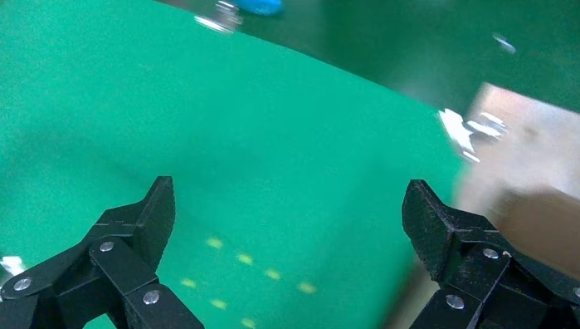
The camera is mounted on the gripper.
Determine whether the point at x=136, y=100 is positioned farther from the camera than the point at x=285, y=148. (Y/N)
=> Y
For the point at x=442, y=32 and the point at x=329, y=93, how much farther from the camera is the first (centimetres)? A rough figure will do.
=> 31 cm
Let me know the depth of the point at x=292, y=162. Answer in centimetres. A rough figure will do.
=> 51 cm
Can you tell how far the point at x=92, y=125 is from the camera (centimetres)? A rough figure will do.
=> 63 cm
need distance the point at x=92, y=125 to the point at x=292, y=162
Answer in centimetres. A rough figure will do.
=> 39 cm
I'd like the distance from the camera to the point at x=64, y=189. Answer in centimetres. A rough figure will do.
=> 60 cm
